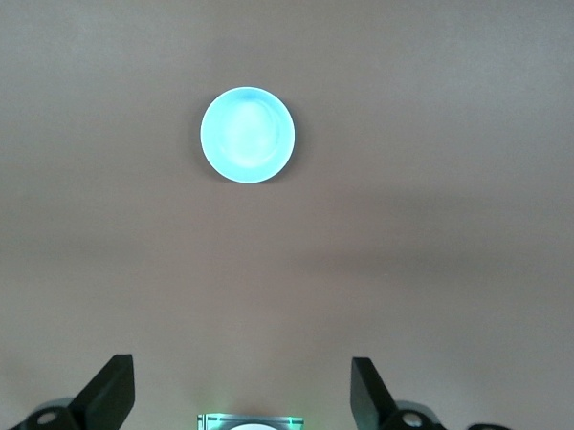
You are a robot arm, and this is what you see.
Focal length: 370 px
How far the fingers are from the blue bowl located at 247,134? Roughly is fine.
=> The fingertips are 39 centimetres from the blue bowl located at 247,134.
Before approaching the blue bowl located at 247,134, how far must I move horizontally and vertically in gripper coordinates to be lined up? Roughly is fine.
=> The in-plane displacement from the gripper axis to the blue bowl located at 247,134 amounts to 2 centimetres left and 15 centimetres up.
